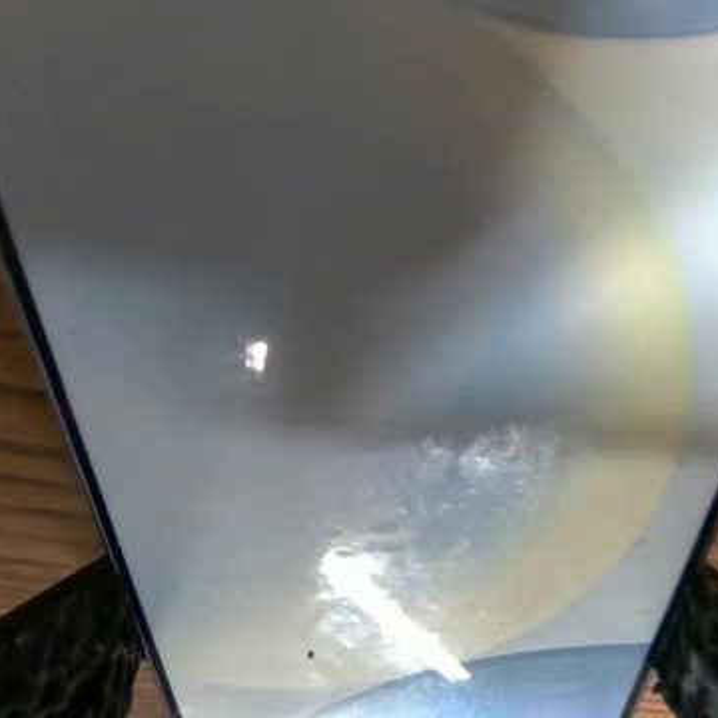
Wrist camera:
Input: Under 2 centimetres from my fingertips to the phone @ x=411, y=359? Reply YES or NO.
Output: NO.
